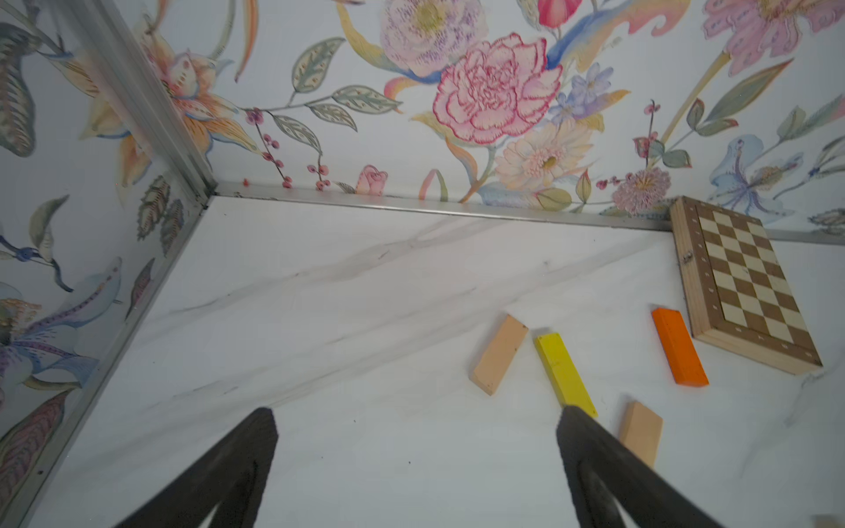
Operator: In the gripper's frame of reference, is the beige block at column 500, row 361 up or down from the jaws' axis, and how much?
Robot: down: 15.9 centimeters
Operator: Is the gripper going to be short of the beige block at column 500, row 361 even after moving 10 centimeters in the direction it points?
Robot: yep
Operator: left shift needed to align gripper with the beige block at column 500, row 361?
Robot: nope
